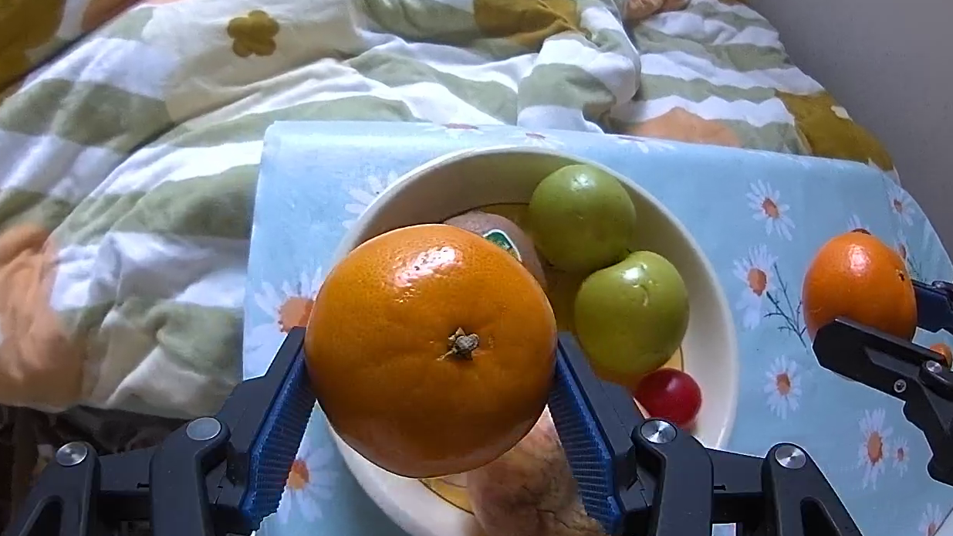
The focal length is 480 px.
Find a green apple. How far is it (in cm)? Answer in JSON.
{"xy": [630, 310], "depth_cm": 18.1}
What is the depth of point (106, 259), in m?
0.368
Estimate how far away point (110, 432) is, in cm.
51.7
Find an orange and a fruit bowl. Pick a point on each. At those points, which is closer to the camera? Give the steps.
Orange: at (429, 351), depth ≈ 8.3 cm
Fruit bowl: at (498, 181), depth ≈ 24.2 cm
Depths: 8.3 < 24.2
Closer to the camera: orange
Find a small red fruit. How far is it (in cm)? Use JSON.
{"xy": [669, 393], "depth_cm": 18.5}
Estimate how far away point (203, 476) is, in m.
0.061
